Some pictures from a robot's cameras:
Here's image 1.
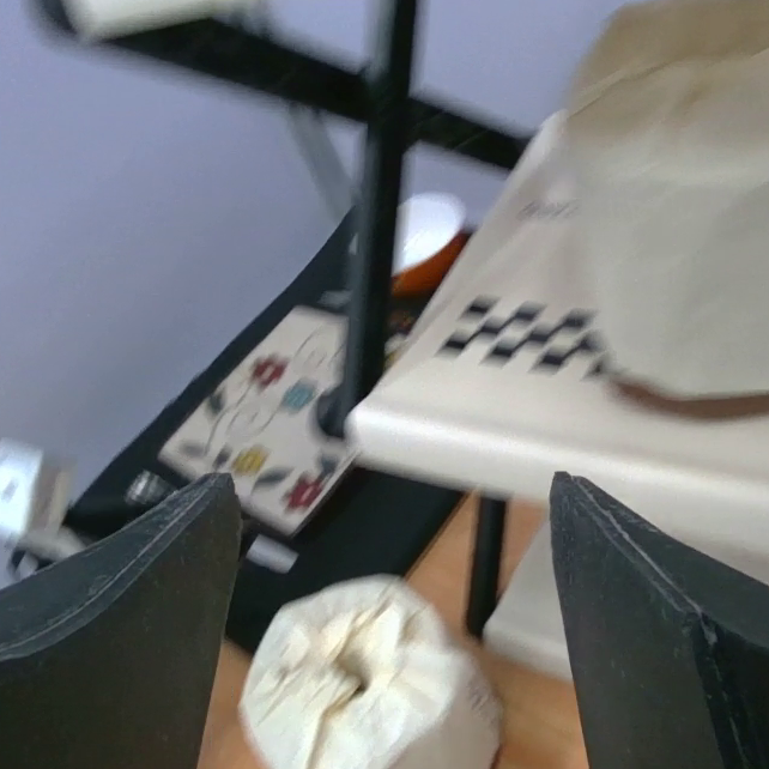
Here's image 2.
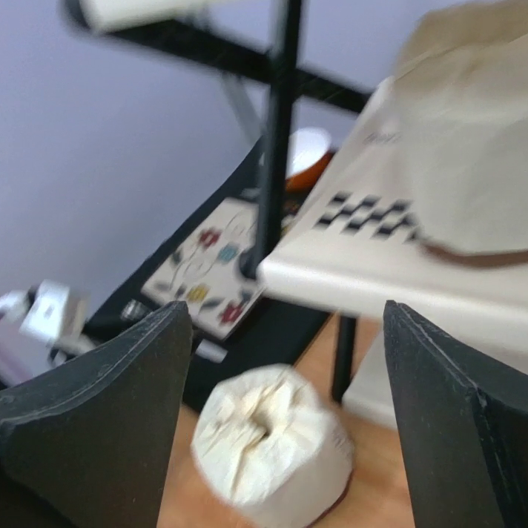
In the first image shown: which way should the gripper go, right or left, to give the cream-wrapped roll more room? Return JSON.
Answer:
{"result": "left"}
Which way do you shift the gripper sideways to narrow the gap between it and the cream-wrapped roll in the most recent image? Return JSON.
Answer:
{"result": "right"}
